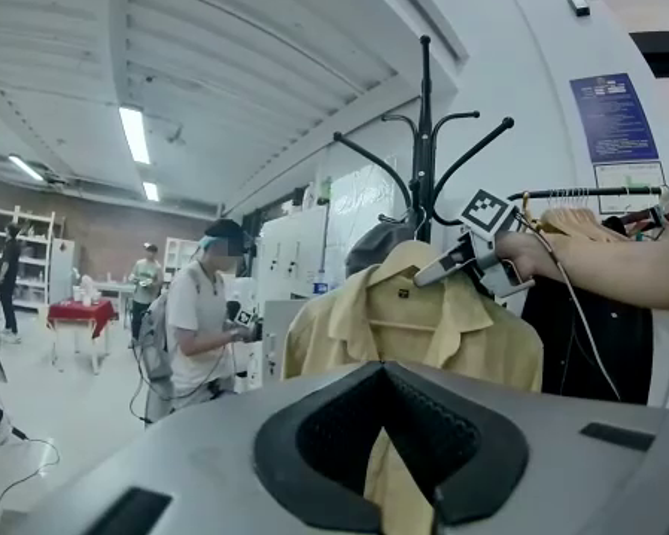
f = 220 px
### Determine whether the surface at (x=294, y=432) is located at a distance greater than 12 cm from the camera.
No.

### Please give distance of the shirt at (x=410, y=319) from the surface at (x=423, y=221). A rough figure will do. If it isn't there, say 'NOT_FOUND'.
20 cm.

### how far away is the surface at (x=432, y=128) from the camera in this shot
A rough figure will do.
44 cm.

